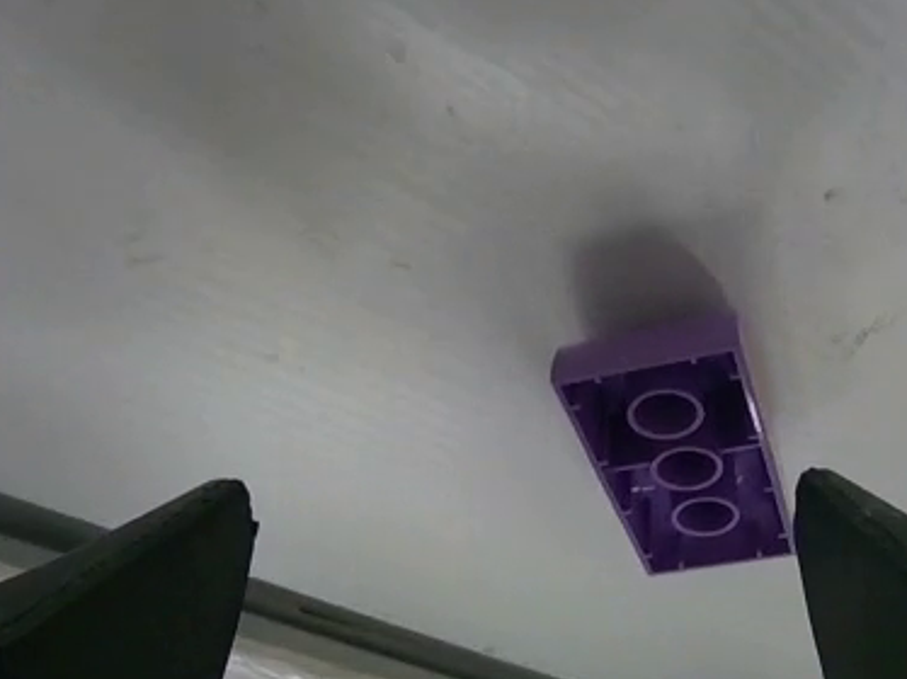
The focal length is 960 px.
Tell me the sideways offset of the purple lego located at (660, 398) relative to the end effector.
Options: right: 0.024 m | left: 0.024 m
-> right: 0.024 m
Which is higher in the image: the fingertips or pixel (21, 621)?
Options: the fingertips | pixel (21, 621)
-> the fingertips
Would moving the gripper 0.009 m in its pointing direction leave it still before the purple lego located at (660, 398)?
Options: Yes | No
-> Yes
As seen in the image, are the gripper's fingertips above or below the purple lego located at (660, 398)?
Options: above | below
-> below
